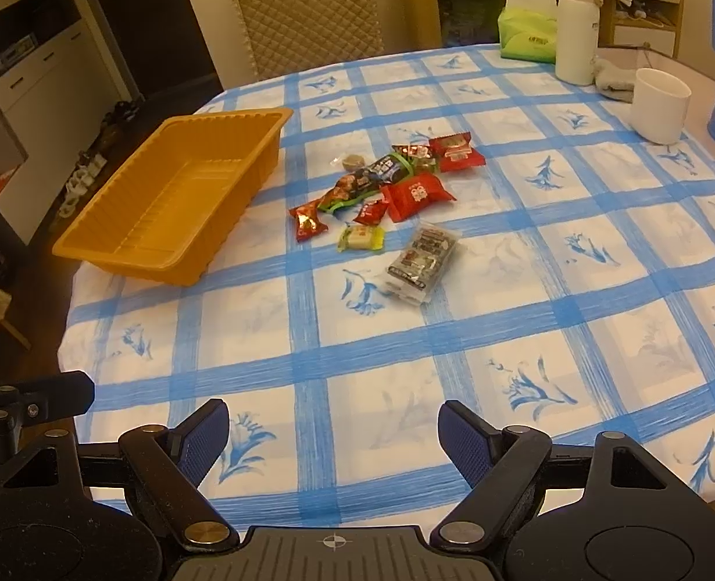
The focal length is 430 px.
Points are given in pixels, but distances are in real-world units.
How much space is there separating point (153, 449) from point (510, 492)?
0.070 metres

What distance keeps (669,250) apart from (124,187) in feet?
2.066

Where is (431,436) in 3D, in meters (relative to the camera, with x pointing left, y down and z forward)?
(-0.052, 0.101, 0.288)

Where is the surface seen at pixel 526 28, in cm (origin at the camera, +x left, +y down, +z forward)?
(-29.3, -44.5, 60.1)

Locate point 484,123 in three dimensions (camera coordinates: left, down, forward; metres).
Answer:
(-0.167, -0.218, 0.522)

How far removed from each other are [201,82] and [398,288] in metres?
3.129

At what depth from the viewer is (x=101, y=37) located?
230.8 centimetres

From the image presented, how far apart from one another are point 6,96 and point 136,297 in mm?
2155

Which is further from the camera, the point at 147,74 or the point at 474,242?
the point at 147,74

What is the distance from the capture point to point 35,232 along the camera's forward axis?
74.81 inches

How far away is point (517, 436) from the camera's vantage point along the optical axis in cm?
9.0

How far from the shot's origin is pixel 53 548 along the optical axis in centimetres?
4.2

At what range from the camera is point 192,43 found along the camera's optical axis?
8.528 feet

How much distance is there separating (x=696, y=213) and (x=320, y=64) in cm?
117.6

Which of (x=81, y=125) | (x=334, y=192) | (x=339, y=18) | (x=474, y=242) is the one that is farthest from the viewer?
(x=81, y=125)

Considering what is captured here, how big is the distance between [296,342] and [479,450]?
269 mm

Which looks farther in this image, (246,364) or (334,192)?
(334,192)

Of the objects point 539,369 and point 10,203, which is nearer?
point 539,369

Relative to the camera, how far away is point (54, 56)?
6.186 ft

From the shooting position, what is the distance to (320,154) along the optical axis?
1.736 ft

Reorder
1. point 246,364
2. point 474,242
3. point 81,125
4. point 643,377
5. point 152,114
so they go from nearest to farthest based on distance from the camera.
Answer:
point 643,377, point 246,364, point 474,242, point 81,125, point 152,114

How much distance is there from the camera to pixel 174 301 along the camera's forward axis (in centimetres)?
40.8

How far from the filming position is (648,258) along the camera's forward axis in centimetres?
34.8
